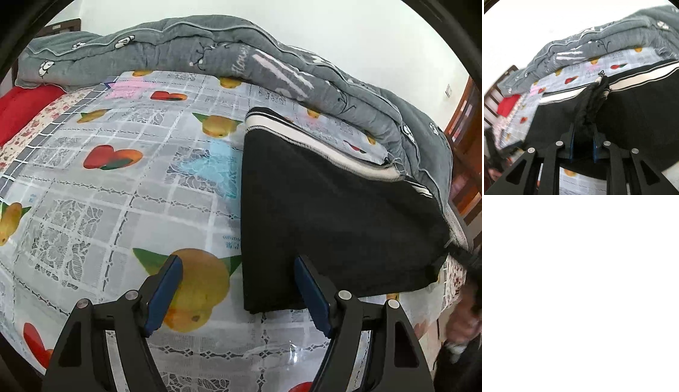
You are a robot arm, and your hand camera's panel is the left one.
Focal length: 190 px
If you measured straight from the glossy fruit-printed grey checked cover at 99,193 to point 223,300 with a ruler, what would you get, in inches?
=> About 6.0 in, straight-line.
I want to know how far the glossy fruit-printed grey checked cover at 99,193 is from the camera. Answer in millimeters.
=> The glossy fruit-printed grey checked cover at 99,193 sits about 147 mm away.
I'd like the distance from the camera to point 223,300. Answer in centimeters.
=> I'd say 12.3 cm.
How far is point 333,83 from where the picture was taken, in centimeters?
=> I'd say 38.5 cm.
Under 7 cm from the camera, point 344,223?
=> Nope.
